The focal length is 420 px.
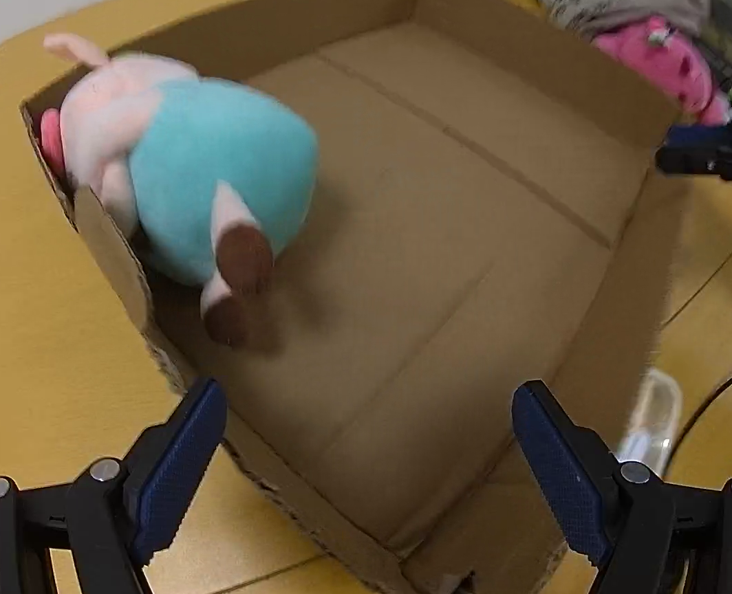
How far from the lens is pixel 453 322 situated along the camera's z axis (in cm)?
21.7

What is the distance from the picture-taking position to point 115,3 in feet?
1.508

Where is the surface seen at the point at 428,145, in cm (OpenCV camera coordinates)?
(4.4, -10.7, 28.4)

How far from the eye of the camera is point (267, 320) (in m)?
0.207

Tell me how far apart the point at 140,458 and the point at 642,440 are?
239mm

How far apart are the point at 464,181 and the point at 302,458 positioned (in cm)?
20.1

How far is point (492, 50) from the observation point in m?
0.350

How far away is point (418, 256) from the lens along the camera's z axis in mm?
237

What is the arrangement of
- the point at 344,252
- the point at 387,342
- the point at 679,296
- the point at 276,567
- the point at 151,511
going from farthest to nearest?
1. the point at 679,296
2. the point at 344,252
3. the point at 387,342
4. the point at 276,567
5. the point at 151,511

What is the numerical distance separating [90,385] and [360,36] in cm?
36.5

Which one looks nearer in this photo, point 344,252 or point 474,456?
point 474,456

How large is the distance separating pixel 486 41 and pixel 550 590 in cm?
44.1

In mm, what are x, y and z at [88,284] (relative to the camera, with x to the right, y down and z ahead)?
(-171, -4, 220)

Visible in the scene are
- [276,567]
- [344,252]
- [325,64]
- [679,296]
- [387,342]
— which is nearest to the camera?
[276,567]

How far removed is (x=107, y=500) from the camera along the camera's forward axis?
0.204ft

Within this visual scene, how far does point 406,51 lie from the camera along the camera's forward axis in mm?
345

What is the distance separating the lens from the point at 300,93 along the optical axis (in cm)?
29.5

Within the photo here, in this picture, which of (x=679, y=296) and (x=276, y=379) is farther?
(x=679, y=296)

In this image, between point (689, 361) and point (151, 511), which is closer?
point (151, 511)

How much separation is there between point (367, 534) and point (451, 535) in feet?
0.118

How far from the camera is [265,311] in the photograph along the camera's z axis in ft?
0.685

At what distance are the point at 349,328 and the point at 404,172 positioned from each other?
4.64 inches

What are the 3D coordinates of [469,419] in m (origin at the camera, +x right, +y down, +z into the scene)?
(0.049, 0.058, 0.191)
